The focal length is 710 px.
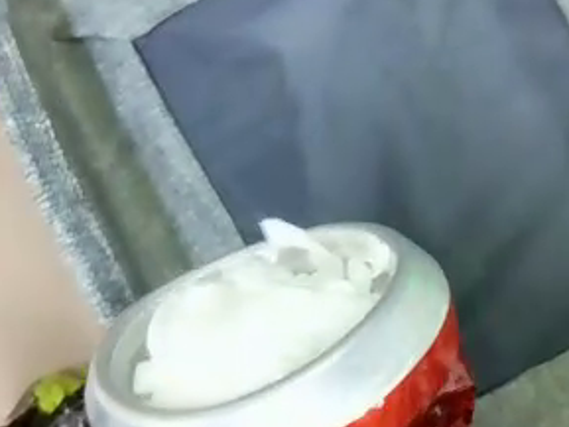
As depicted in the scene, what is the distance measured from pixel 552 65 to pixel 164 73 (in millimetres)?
159

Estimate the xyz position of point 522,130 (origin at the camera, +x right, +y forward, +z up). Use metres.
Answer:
(0.093, 0.269, 0.033)

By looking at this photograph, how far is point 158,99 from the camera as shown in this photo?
0.967 ft

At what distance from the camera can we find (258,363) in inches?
3.55

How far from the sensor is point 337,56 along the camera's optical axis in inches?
11.04

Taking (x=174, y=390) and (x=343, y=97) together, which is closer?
(x=174, y=390)

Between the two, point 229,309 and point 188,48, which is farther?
point 188,48

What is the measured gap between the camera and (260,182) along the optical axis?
0.959 feet

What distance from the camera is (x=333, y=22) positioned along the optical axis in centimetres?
27.9

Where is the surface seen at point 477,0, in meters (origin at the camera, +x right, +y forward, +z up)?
(0.076, 0.267, 0.084)

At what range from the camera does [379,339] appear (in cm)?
8.6

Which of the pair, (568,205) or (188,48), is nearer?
(568,205)

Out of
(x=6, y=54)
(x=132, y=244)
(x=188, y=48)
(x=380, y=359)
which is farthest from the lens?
(x=188, y=48)

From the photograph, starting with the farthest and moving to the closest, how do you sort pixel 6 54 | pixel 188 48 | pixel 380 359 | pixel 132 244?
pixel 188 48
pixel 132 244
pixel 6 54
pixel 380 359

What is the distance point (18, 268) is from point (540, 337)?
0.792 feet

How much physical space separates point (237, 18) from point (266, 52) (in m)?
0.019

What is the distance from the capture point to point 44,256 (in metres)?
0.328

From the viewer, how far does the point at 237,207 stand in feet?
0.969

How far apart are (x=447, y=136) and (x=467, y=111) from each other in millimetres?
13

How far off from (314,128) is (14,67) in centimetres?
11.9

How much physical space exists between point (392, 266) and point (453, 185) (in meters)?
0.190

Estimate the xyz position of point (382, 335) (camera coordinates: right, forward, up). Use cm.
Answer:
(1.2, 8.6, -1.5)

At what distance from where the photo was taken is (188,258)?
0.295 m
